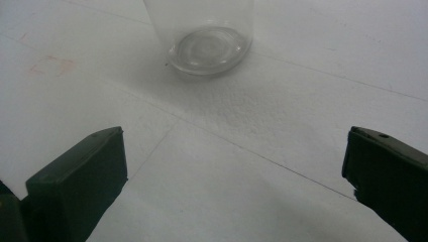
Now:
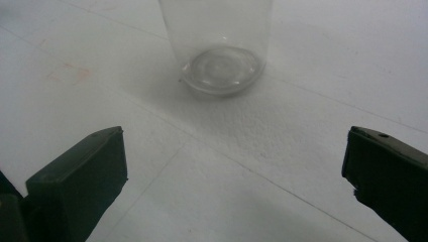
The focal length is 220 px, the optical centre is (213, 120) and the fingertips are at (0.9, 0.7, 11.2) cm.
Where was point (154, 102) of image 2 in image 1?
[141, 87]
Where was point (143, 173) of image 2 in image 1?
[133, 158]
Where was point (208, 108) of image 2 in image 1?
[196, 89]
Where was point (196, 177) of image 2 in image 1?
[186, 158]
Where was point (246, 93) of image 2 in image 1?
[234, 71]
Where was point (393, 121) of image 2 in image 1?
[383, 89]
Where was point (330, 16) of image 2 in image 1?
out of view
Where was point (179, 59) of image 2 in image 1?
[164, 43]
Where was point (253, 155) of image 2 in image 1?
[244, 132]
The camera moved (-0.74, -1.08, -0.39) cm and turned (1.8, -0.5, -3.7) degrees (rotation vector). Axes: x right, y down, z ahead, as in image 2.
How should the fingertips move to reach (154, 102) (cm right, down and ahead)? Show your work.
Same point in image 1: (141, 87)
Lens distortion: small
With the camera's turn undone = (141, 87) rotated by (-1.8, 0.5, 3.7) degrees = (145, 90)
Parallax in y = 90 - 102 = -12 px
Pixels from centre = 90 - 120 = -30 px
Depth = (focal length * move down - pixels from centre * move ahead) / parallax = (220 * (-1.08) - (-30) * (-0.39)) / (-12) = (-237.6 - 11.7) / (-12) = -249.3 / (-12) = 20.8 cm
Right of the camera = (x - centre x) * depth / focal length = (154 - 213) * 20.8 / 220 = -5.6 cm
Down from the camera = (y - centre y) * depth / focal length = (102 - 120) * 20.8 / 220 = -1.7 cm
Offset = (right, down, depth) - fingertips = (-5.6, -1.7, 20.8) - (0.9, 0.7, 11.2) = (-6.5, -2.4, 9.6) cm
Between the fingers? no
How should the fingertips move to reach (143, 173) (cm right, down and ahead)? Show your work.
Same point in image 1: (133, 158)
Lens distortion: small
With the camera's turn undone = (133, 158) rotated by (-1.8, 0.5, 3.7) degrees = (132, 160)
Parallax in y = 160 - 173 = -13 px
Pixels from centre = 160 - 120 = 40 px
Depth = (focal length * move down - pixels from centre * move ahead) / parallax = (220 * (-1.08) - 40 * (-0.39)) / (-13) = (-237.6 - (-15.6)) / (-13) = -222 / (-13) = 17.1 cm
Right of the camera = (x - centre x) * depth / focal length = (143 - 213) * 17.1 / 220 = -5.4 cm
Down from the camera = (y - centre y) * depth / focal length = (173 - 120) * 17.1 / 220 = 4.1 cm
Offset = (right, down, depth) - fingertips = (-5.4, 4.1, 17.1) - (0.9, 0.7, 11.2) = (-6.3, 3.4, 5.9) cm
Between the fingers? no
